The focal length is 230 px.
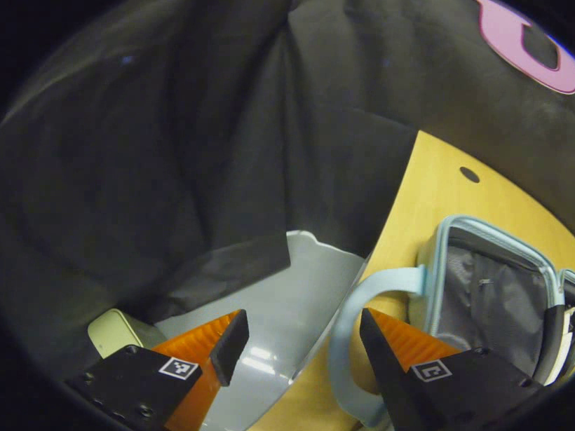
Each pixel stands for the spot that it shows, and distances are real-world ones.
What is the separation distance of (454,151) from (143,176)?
2.140 ft

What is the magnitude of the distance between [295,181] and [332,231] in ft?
0.985

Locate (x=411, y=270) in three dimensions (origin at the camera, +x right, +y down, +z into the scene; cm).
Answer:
(9.7, 4.9, 15.2)

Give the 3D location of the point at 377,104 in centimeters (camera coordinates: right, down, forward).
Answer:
(20.4, -30.0, 43.8)

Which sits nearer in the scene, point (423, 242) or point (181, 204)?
point (423, 242)

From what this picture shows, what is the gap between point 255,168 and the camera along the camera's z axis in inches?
20.51

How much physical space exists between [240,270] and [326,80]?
659mm

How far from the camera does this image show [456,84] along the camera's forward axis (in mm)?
293

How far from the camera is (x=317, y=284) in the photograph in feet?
2.578

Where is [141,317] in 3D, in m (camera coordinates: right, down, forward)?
(-0.470, 0.355, 0.528)

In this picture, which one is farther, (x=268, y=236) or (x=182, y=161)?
(x=268, y=236)

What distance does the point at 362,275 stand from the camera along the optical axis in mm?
188

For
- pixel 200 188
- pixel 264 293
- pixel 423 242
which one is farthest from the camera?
pixel 264 293

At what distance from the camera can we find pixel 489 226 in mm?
156

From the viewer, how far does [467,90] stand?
0.935 feet

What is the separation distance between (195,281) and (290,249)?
0.399m

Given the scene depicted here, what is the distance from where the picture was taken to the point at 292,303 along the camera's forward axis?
2.395 feet

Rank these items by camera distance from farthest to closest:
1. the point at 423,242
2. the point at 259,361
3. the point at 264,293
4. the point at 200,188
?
1. the point at 264,293
2. the point at 259,361
3. the point at 200,188
4. the point at 423,242

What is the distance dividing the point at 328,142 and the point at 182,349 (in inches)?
23.10

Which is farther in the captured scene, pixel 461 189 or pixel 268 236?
pixel 268 236

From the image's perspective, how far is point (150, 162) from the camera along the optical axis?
1.102 feet

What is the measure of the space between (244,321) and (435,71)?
56.9 centimetres

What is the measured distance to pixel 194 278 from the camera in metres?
0.601
